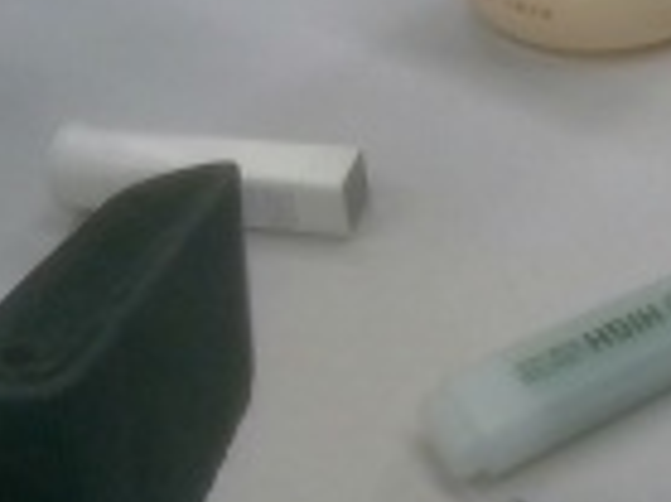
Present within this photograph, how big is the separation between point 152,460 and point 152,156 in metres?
0.237

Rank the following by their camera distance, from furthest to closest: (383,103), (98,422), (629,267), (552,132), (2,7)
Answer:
1. (2,7)
2. (383,103)
3. (552,132)
4. (629,267)
5. (98,422)

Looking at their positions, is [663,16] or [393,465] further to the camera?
[663,16]

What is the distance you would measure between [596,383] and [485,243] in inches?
2.74

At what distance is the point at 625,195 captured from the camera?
287 mm

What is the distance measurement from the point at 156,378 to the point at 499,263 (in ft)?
0.671

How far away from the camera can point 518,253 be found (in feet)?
0.914

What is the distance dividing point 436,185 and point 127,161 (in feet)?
0.290

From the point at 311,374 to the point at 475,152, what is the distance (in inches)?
3.70

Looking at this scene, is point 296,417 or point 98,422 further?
point 296,417

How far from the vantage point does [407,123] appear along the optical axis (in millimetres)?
334

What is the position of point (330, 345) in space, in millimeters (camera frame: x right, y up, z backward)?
(0, -23, -267)

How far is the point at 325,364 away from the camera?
26.2cm

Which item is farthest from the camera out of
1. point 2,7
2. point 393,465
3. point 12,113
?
point 2,7

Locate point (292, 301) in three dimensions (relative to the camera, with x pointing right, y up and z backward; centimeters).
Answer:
(-1.0, -1.3, -28.1)

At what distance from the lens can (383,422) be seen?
24.5 centimetres

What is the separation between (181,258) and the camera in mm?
84

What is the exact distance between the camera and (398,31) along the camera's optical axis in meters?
0.381

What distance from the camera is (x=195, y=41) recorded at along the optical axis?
399 mm

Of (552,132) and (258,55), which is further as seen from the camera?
(258,55)

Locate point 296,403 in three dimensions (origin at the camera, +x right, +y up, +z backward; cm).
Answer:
(-0.8, -3.5, -25.5)

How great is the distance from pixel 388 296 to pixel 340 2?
0.169m

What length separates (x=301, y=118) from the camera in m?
0.347
